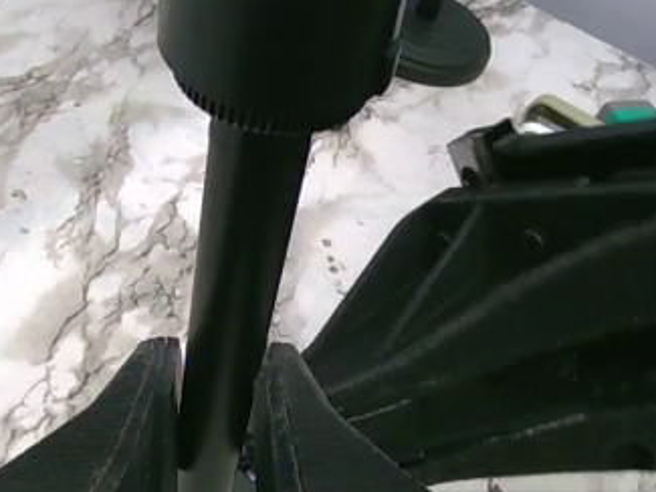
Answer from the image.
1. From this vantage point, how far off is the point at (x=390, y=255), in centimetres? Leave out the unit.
20.9
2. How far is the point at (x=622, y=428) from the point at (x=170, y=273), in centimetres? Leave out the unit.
27.0
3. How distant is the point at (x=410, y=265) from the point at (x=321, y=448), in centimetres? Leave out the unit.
11.9
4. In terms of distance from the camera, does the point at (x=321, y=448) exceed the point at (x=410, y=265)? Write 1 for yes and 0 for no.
0
